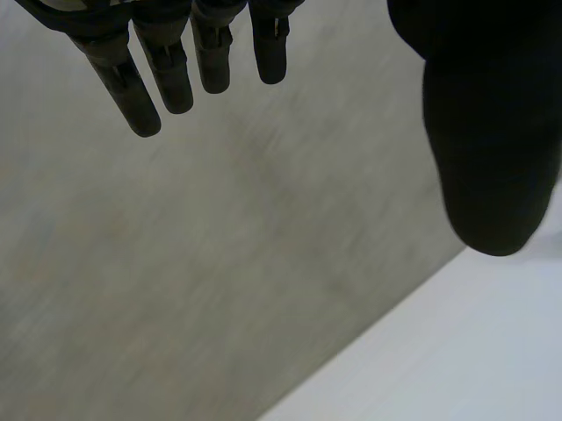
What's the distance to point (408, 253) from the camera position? 72.1cm.
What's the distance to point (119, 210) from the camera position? 56.5cm.
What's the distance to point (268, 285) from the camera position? 62.6cm.
